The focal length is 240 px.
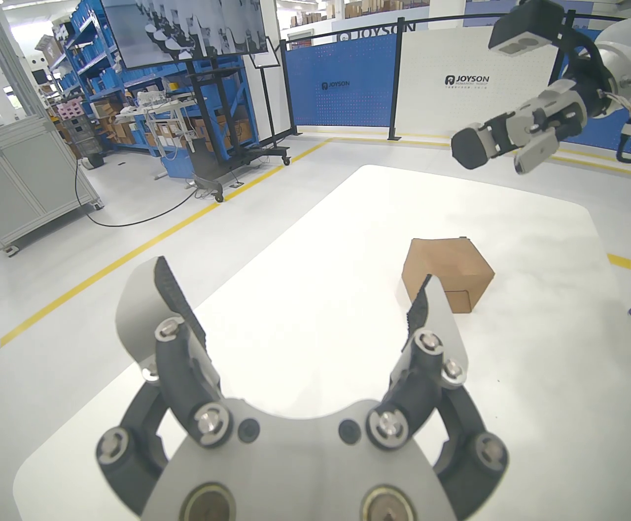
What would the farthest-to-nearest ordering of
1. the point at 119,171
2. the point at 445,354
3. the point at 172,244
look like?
the point at 119,171 → the point at 172,244 → the point at 445,354

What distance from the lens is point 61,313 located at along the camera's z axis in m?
1.198

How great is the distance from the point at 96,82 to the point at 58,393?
4376mm

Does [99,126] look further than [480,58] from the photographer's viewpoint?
Yes

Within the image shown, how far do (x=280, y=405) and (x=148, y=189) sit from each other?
301.9 centimetres

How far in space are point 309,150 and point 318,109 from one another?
30.65 inches

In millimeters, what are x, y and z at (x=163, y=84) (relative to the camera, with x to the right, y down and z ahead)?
(-1593, -2089, 2593)

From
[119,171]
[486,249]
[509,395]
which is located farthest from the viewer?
[119,171]

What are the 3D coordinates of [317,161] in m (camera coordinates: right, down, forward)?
(0.183, -1.162, 2.637)

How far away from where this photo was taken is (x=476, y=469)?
0.053 meters

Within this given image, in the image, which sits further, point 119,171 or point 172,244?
point 119,171

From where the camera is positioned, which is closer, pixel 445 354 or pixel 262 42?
pixel 445 354

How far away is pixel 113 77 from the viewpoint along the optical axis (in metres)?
2.800

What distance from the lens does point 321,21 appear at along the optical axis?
10.216 feet

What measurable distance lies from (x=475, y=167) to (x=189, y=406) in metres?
0.402

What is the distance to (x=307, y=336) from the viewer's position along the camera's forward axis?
33.1 cm

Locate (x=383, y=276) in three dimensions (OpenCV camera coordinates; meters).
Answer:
(0.141, 0.020, 0.406)

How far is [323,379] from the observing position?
0.937 ft

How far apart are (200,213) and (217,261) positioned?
744 millimetres

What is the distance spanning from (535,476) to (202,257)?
1555 millimetres

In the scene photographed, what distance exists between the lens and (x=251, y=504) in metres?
0.045

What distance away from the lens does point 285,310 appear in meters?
0.368

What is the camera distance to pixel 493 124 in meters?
0.277
